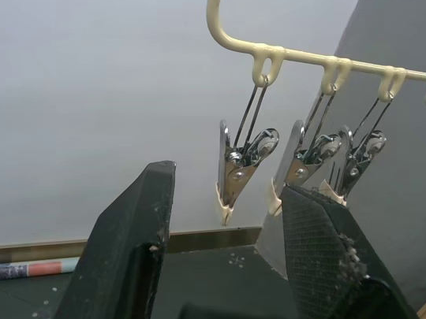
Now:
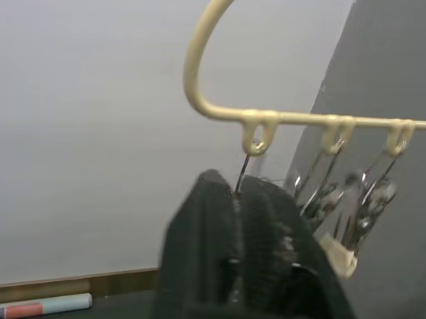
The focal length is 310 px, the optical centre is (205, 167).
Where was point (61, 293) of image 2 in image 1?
[77, 254]
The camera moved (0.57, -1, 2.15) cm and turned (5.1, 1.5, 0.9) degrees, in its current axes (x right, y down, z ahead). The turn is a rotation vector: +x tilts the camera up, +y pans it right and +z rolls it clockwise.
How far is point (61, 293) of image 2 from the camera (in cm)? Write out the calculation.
In image 1: (77, 254)
Lens distortion: small
With the camera's turn undone = (77, 254) rotated by (-5.1, -1.5, -0.9) degrees = (65, 288)
Parallax in y = 288 - 293 = -5 px, too small to triangulate
Depth ~ 89.5 cm
